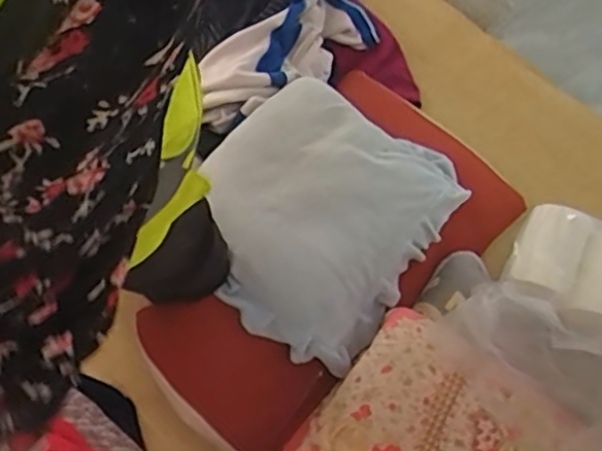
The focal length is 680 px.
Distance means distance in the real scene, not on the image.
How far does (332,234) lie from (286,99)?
0.806 feet

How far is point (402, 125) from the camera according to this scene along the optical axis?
1242 millimetres

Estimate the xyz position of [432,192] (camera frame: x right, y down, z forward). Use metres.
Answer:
(0.215, -0.055, 1.102)

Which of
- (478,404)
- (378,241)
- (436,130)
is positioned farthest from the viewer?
(436,130)

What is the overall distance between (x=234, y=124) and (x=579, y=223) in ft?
1.867

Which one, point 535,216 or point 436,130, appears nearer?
point 535,216

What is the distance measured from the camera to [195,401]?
40.66 inches

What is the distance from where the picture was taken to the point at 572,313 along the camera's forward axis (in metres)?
0.936

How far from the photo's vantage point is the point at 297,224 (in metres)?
1.050

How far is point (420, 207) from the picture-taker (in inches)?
42.57

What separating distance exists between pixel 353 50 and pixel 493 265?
484mm

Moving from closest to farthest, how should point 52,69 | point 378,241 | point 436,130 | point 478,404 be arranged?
point 52,69 → point 478,404 → point 378,241 → point 436,130

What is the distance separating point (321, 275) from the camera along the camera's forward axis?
1.043 meters

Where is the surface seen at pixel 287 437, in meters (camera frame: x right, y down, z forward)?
(-0.021, 0.324, 1.039)

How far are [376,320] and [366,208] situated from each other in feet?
0.593

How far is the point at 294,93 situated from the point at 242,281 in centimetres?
33.1

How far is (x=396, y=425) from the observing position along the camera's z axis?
939 mm

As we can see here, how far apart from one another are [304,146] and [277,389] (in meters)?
0.386

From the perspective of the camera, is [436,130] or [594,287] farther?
[436,130]

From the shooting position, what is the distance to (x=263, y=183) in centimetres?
107.2

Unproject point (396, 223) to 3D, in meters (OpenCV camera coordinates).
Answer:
(0.152, -0.003, 1.075)

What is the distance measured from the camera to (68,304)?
0.249 metres

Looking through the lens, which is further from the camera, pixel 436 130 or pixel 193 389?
pixel 436 130
